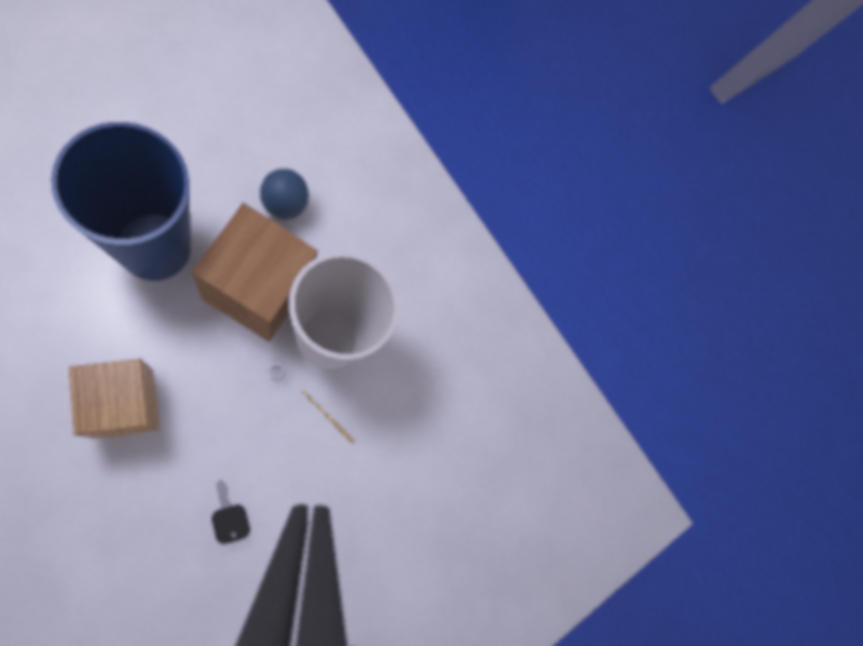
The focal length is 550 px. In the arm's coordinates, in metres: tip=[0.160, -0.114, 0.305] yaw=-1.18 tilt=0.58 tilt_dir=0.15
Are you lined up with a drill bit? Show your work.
Drill bit: pixel (329, 418)
Spot straight below the gripper: (280, 483)
Offset right in the picture ≈ 0.035 m
Offset up in the picture ≈ 0.051 m
Picture right, in the arm's axes = (cos(yaw), sin(yaw)) = (cos(-1.18), sin(-1.18)) = (0.381, -0.925)
Picture up, in the arm's axes = (-sin(yaw), cos(yaw)) = (0.925, 0.381)
Move = offset right × picture right + offset up × picture up = 0.035 × (0.381, -0.925) + 0.051 × (0.925, 0.381) = (0.061, -0.013) m
Goal = tip + move = (0.160, -0.114) + (0.061, -0.013) = (0.221, -0.127) m
Length of the move = √(0.061² + (-0.013)²) = 0.062 m
Lined up (within 0.02 m)? 0.062 ≥ 0.02, so no
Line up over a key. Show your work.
Key: pixel (229, 517)
Spot straight below the gripper: (280, 483)
Offset right in the picture ≈ -0.037 m
Offset up in the picture ≈ -0.026 m
Picture right, in the arm's axes = (cos(yaw), sin(yaw)) = (cos(-1.18), sin(-1.18)) = (0.381, -0.925)
Picture up, in the arm's axes = (-sin(yaw), cos(yaw)) = (0.925, 0.381)
Move = offset right × picture right + offset up × picture up = -0.037 × (0.381, -0.925) + (-0.026) × (0.925, 0.381) = (-0.038, 0.024) m
Goal = tip + move = (0.160, -0.114) + (-0.038, 0.024) = (0.122, -0.090) m
Length of the move = √((-0.038)² + 0.024²) = 0.045 m
Lined up already (within 0.02 m)? 0.045 ≥ 0.02, so no
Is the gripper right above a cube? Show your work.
Cube: pixel (113, 399)
Spot straight below the gripper: (280, 483)
Offset right in the picture ≈ -0.116 m
Offset up in the picture ≈ 0.053 m
Picture right, in the arm's axes = (cos(yaw), sin(yaw)) = (cos(-1.18), sin(-1.18)) = (0.381, -0.925)
Picture up, in the arm's axes = (-sin(yaw), cos(yaw)) = (0.925, 0.381)
Move = offset right × picture right + offset up × picture up = -0.116 × (0.381, -0.925) + 0.053 × (0.925, 0.381) = (0.005, 0.127) m
Goal = tip + move = (0.160, -0.114) + (0.005, 0.127) = (0.165, 0.013) m
Length of the move = √(0.005² + 0.127²) = 0.127 m
Lined up (within 0.02 m)? 0.127 ≥ 0.02, so no
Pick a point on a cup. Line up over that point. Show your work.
Cup: pixel (343, 308)
Spot straight below the gripper: (280, 483)
Offset right in the picture ≈ 0.041 m
Offset up in the picture ≈ 0.139 m
Picture right, in the arm's axes = (cos(yaw), sin(yaw)) = (cos(-1.18), sin(-1.18)) = (0.381, -0.925)
Picture up, in the arm's axes = (-sin(yaw), cos(yaw)) = (0.925, 0.381)
Move = offset right × picture right + offset up × picture up = 0.041 × (0.381, -0.925) + 0.139 × (0.925, 0.381) = (0.144, 0.015) m
Goal = tip + move = (0.160, -0.114) + (0.144, 0.015) = (0.304, -0.099) m
Length of the move = √(0.144² + 0.015²) = 0.145 m
Lined up already (within 0.02 m)? 0.145 ≥ 0.02, so no
